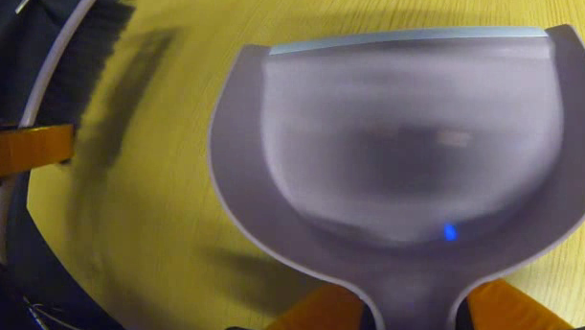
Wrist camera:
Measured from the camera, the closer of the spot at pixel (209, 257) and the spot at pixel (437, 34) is the spot at pixel (437, 34).
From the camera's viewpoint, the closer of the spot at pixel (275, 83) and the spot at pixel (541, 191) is the spot at pixel (541, 191).
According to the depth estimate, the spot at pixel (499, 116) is 12.3 centimeters from the camera.
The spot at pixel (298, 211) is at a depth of 15.8 centimeters.
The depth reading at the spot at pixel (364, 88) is 15.8 centimeters.
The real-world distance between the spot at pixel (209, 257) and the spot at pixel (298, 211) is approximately 8.2 centimeters.
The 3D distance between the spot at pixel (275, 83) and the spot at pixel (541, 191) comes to 15.9 centimeters.
